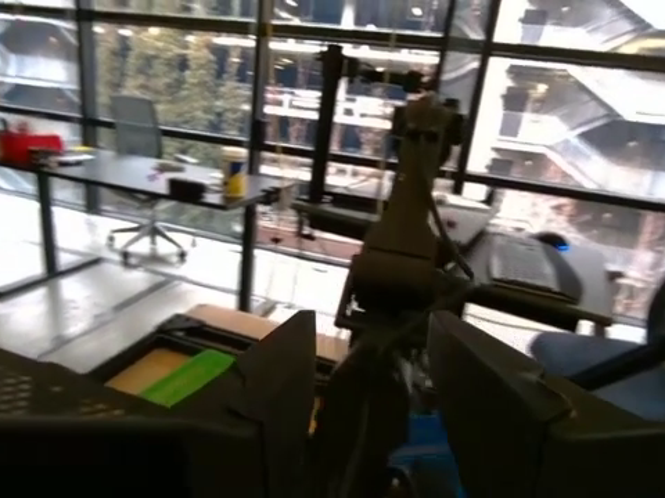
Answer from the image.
### what is distance of pixel 541,266 to the camera
3.6 feet

### Of pixel 209,141 and pixel 373,383, which is a longer way from the camera?
pixel 209,141

### In this picture, how far from the camera is pixel 218,56?
10.7 feet

### Quick one: pixel 229,67 or pixel 608,91, which is farther out from the camera?
pixel 229,67

### Estimate the camera's range to pixel 445,465.
1.7 feet

